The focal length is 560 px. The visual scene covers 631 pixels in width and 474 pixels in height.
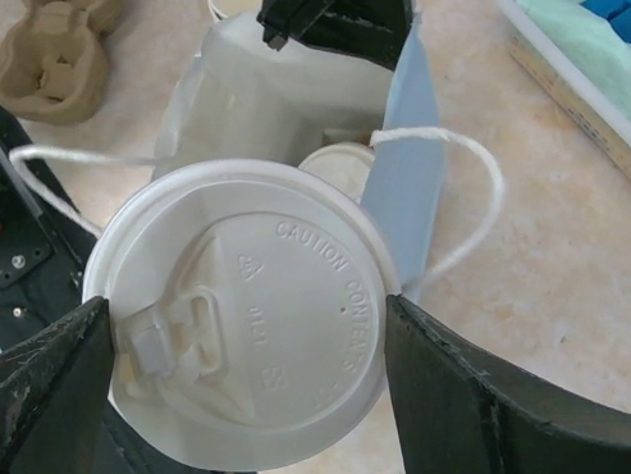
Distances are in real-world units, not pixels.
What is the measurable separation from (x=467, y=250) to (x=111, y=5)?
455 mm

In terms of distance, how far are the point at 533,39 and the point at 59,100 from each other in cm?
47.2

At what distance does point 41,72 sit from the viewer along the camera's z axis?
576 mm

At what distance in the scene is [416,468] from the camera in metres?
0.119

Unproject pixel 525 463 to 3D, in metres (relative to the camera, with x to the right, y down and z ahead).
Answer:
(0.026, 0.028, 0.072)

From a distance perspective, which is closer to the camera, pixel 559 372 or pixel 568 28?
pixel 568 28

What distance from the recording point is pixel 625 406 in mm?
525

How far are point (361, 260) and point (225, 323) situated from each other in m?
0.039

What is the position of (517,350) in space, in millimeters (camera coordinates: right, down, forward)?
(188, 106, 538)

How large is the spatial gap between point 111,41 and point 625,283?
1.965 ft

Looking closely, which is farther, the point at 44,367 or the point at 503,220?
the point at 503,220

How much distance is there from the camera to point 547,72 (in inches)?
21.12

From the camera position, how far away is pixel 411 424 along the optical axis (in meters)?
0.122

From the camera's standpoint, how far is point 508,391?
87 mm

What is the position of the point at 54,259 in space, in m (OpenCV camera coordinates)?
(-0.278, 0.024, 0.566)

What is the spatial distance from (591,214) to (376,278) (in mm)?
490

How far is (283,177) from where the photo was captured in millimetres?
140

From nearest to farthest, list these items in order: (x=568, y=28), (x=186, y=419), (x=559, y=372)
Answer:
(x=186, y=419) < (x=568, y=28) < (x=559, y=372)

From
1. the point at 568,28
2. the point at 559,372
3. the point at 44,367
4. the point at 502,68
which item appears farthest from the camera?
the point at 502,68

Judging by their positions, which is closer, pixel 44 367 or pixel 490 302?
pixel 44 367

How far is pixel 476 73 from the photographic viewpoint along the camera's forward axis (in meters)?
0.598

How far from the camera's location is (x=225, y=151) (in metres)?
0.340

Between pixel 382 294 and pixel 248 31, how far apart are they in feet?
0.716
